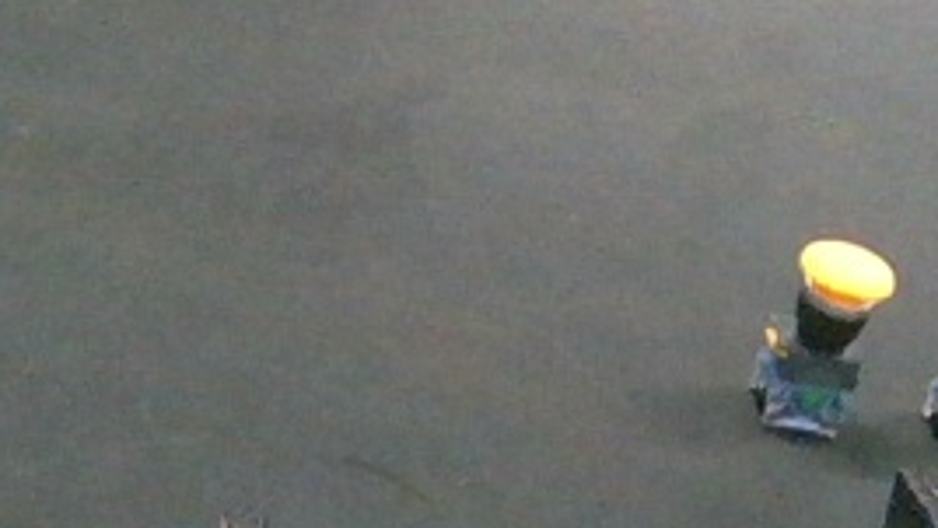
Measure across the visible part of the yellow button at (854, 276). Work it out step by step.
Actual size ≈ 3.8 cm
Edge pixels: (803, 276), (894, 276)
Size in pixels = 894 - 803 = 91 px
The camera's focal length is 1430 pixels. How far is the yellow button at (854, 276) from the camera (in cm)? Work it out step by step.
Distance from the camera = focal length · actual size / size in pixels = 1430 · 3.8 / 91 = 59.7 cm
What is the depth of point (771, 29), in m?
1.064
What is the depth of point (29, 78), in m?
0.761
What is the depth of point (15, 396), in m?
0.530
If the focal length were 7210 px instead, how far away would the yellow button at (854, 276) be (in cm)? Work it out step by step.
Distance from the camera = focal length · actual size / size in pixels = 7210 · 3.8 / 91 = 301.1 cm
